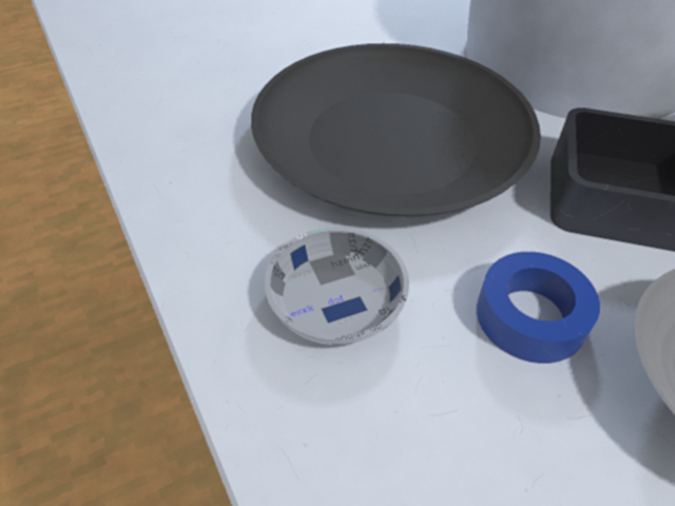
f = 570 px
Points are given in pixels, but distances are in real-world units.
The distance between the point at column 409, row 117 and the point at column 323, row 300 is 16.8 cm.
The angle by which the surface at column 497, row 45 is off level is 86°.
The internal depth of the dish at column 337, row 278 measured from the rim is 1.3 cm.
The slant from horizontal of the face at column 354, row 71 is 27°.
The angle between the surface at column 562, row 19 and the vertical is 1°.
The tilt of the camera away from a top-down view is 42°.
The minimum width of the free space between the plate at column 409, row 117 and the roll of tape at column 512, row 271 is 3.6 cm.
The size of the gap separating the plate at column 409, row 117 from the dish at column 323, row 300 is 1.1 cm.
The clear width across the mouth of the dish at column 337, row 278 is 6.6 cm.
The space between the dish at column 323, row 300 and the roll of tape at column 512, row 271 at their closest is 3.5 cm.
